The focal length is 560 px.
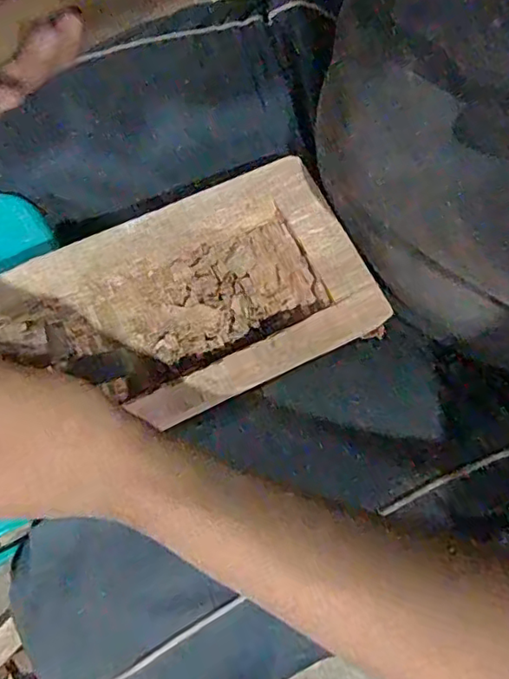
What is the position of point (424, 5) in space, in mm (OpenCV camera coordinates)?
(94, -185, 287)

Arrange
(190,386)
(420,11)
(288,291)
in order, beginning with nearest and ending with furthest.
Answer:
(420,11), (190,386), (288,291)

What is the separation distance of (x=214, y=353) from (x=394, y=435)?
131 mm

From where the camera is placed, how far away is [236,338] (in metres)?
0.39

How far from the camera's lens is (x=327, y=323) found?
0.38 m

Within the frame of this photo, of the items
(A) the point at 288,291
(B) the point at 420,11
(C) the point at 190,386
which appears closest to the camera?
(B) the point at 420,11

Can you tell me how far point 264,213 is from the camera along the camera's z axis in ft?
1.31

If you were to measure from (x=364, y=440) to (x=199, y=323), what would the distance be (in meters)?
0.13

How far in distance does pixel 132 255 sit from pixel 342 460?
7.68 inches

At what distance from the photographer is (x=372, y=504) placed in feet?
1.26

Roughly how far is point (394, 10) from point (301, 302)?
0.636 ft

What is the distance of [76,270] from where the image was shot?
1.236 feet

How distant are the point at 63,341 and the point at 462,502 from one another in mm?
270

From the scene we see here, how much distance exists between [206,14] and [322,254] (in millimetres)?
222

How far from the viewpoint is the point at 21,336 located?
14.34 inches

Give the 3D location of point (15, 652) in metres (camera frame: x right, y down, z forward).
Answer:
(-0.315, 0.394, 0.812)

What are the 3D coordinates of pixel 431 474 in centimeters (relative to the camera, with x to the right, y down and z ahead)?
(11.1, 8.0, 38.6)

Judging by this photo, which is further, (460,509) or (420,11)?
(460,509)

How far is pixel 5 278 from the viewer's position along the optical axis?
0.37 m

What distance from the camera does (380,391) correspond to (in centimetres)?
40.3

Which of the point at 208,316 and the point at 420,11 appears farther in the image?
the point at 208,316

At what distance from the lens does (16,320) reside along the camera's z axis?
0.37 metres
